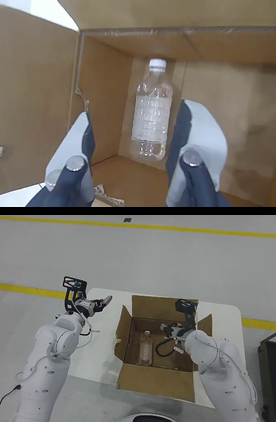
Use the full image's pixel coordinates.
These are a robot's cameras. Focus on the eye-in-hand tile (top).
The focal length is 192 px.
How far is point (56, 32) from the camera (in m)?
0.245
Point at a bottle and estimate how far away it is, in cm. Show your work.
Pixel: (151, 112)
Edge pixels: (134, 106), (170, 111)
Size in pixels = sqrt((170 - 134)^2 + (111 - 106)^2) = 36 px
Real size ≈ 6.5 cm
Distance from the camera = focal length * real size / size in pixels = 192 * 6.5 / 36 = 34.7 cm
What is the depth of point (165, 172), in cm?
37.8
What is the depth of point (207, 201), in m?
0.071
